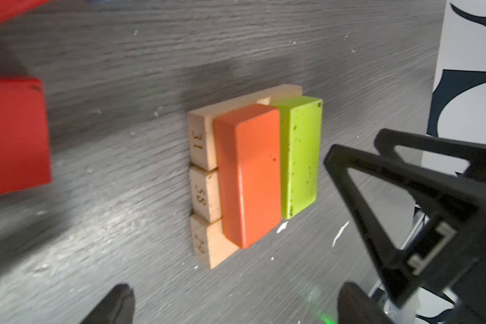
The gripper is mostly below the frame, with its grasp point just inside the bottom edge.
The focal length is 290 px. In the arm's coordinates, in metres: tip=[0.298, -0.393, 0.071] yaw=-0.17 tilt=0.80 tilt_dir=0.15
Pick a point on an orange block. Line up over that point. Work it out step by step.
Orange block: pixel (246, 130)
Where the gripper would land: (143, 233)
Error right in the picture ≈ 0.035 m
Error up in the picture ≈ 0.044 m
Picture right, in the arm's axes = (cos(yaw), sin(yaw)) = (cos(-0.17), sin(-0.17)) = (0.986, -0.169)
Picture up, in the arm's axes = (-sin(yaw), cos(yaw)) = (0.169, 0.986)
Move = error right * picture right + error up * picture up = 0.035 * (0.986, -0.169) + 0.044 * (0.169, 0.986) = (0.042, 0.037) m
Target = tip + move = (0.298, -0.393) + (0.042, 0.037) = (0.340, -0.356) m
Length of the move = sqrt(0.042^2 + 0.037^2) = 0.056 m
Lined up before moving (within 0.02 m)? 0.056 >= 0.02, so no
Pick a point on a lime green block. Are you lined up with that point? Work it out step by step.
Lime green block: pixel (302, 110)
Where the gripper would land: (143, 233)
Error right in the picture ≈ 0.073 m
Error up in the picture ≈ 0.047 m
Picture right, in the arm's axes = (cos(yaw), sin(yaw)) = (cos(-0.17), sin(-0.17)) = (0.986, -0.169)
Picture up, in the arm's axes = (-sin(yaw), cos(yaw)) = (0.169, 0.986)
Move = error right * picture right + error up * picture up = 0.073 * (0.986, -0.169) + 0.047 * (0.169, 0.986) = (0.080, 0.034) m
Target = tip + move = (0.298, -0.393) + (0.080, 0.034) = (0.378, -0.359) m
Length of the move = sqrt(0.080^2 + 0.034^2) = 0.087 m
Lined up (within 0.02 m)? 0.087 >= 0.02, so no
